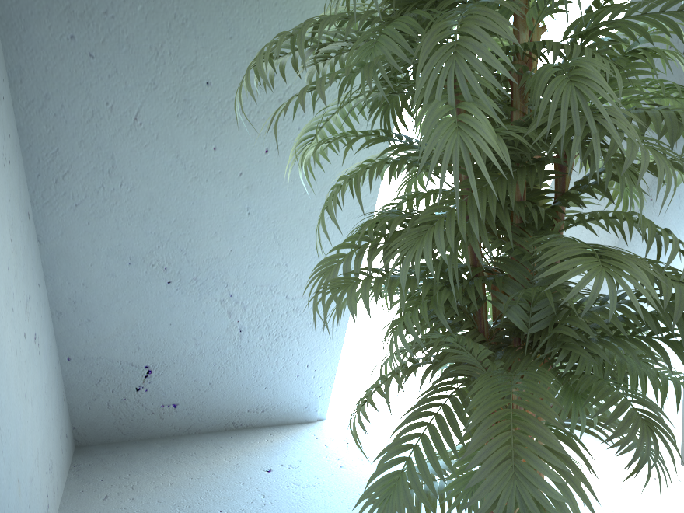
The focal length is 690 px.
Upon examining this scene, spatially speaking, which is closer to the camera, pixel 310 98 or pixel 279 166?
pixel 310 98

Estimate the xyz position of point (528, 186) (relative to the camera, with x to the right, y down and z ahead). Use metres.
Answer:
(0.36, -0.14, 1.32)

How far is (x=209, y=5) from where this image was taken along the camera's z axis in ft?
5.90

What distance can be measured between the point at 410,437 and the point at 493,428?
274mm

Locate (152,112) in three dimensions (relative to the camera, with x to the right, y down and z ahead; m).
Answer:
(-0.55, -0.42, 1.97)

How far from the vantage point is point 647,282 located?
94 cm

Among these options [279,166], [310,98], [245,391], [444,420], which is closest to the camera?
[444,420]

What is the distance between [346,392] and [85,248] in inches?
67.9

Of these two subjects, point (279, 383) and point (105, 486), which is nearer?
point (105, 486)

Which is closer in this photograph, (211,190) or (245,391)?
(211,190)

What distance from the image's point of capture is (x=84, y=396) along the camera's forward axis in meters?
2.77

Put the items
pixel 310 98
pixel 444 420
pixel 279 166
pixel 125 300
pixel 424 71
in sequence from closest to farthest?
pixel 424 71 < pixel 444 420 < pixel 310 98 < pixel 279 166 < pixel 125 300

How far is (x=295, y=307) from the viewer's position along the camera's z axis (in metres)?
2.69

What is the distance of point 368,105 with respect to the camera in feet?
5.12

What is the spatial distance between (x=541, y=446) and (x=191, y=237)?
160 cm

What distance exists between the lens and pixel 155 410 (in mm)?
2939

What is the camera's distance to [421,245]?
3.77 ft

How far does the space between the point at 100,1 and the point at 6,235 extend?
0.64 metres

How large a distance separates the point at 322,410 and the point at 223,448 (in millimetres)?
507

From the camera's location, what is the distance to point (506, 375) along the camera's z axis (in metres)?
1.17

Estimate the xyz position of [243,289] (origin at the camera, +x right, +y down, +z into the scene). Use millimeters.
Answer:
(-365, 122, 2557)

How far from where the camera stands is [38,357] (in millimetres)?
2131

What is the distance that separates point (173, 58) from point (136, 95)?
155mm
